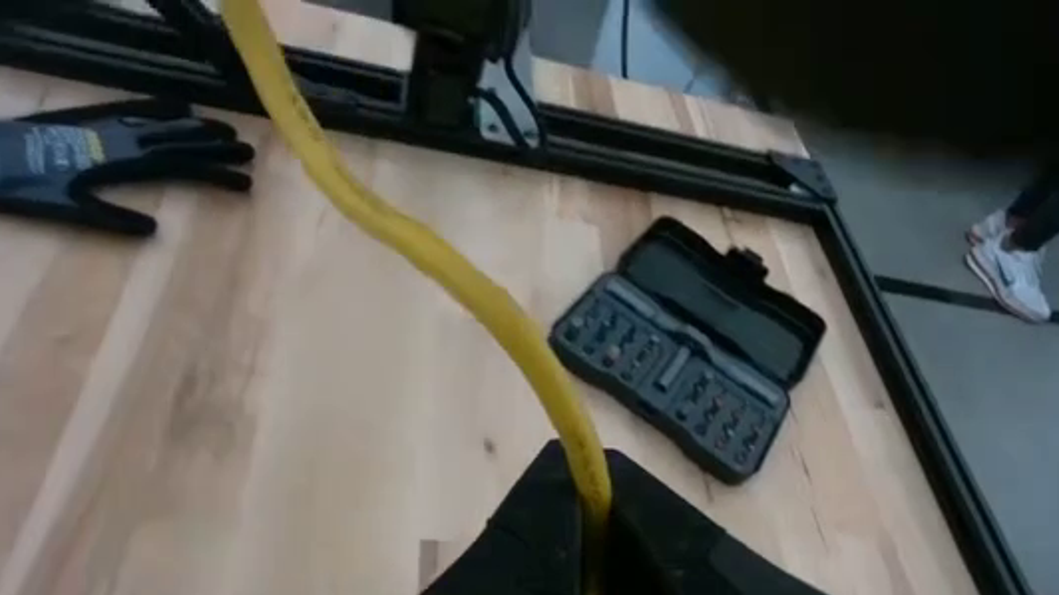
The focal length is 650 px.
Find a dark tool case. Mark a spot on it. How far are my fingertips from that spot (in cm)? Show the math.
Where the fingertips would meet: pixel (589, 471), depth ~ 10.9 cm
Dark tool case: pixel (679, 335), depth ~ 43.9 cm
Ahead = object depth - fingertip depth = 43.9 - 10.9 = 33.0 cm
Right of the fingertips ~ 9.3 cm
Down from the fingertips ~ -3.6 cm
Straight-line distance = sqrt(ahead**2 + right**2 + down**2) = sqrt(33.0**2 + 9.3**2 + (-3.6)**2) = 34.5 cm
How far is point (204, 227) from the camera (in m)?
0.413
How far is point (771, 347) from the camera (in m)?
0.475
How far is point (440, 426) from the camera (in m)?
0.375
